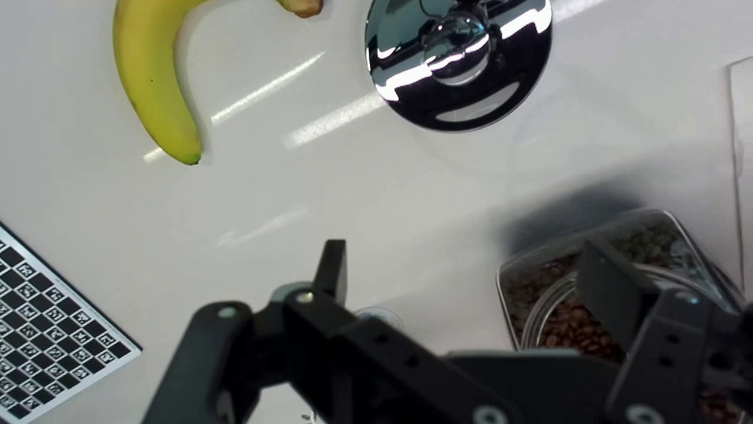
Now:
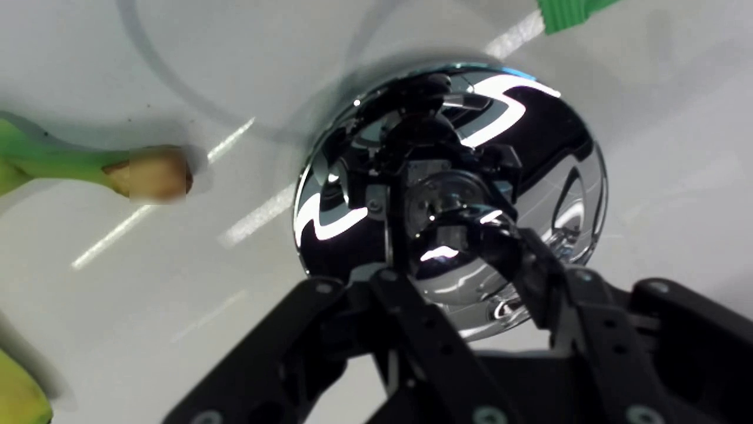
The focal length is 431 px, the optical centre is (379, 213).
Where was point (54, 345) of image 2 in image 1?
[211, 111]
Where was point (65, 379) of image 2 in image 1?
[211, 138]
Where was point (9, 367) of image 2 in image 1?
[188, 115]
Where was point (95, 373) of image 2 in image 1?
[230, 137]
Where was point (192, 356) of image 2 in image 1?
[290, 137]
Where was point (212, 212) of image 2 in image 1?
[326, 34]
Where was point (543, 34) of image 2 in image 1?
out of view
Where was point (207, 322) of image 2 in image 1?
[305, 113]
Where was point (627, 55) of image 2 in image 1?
out of view
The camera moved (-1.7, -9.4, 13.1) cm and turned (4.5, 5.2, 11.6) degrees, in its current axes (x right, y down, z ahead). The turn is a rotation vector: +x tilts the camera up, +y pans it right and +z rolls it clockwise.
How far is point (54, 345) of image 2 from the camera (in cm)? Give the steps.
Match in image 1: (211, 111)
Lens distortion: small
Corrected for the turn = (211, 111) rotated by (-4.5, -5.2, -11.6) degrees = (152, 183)
Shift in y = 183 - 345 = -162 px
Pixels from centre = 183 - 213 = -30 px
Depth = (focal length * move down - pixels from centre * move ahead) / shift = (431 * (-9.4) - (-30) * 13.1) / (-162) = (-4051.4 - (-393)) / (-162) = -3658.4 / (-162) = 22.6 cm
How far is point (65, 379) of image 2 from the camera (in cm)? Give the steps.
Match in image 1: (211, 138)
Lens distortion: small
Corrected for the turn = (211, 138) rotated by (-4.5, -5.2, -11.6) degrees = (157, 210)
Shift in y = 210 - 379 = -169 px
Pixels from centre = 210 - 213 = -3 px
Depth = (focal length * move down - pixels from centre * move ahead) / shift = (431 * (-9.4) - (-3) * 13.1) / (-169) = (-4051.4 - (-39.3)) / (-169) = -4012.1 / (-169) = 23.7 cm
